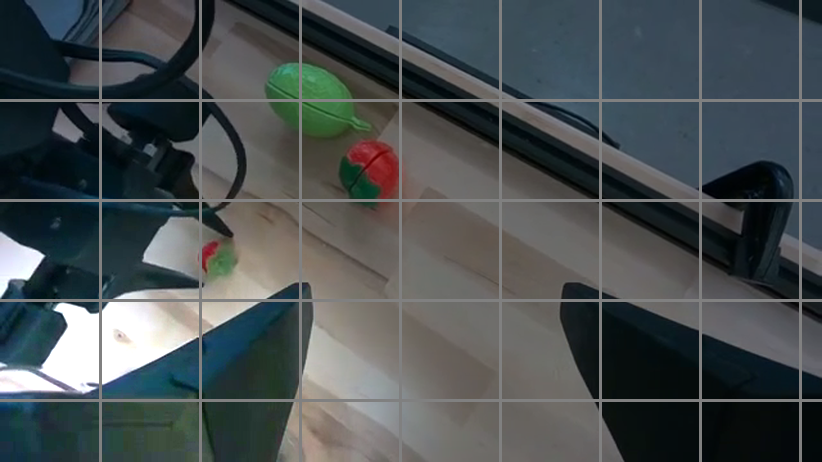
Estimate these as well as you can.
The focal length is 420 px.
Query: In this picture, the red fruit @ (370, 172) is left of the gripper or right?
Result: left
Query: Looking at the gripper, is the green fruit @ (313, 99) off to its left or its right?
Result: left
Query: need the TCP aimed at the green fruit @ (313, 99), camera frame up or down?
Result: up
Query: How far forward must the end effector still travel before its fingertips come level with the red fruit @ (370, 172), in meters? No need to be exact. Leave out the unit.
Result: 0.18
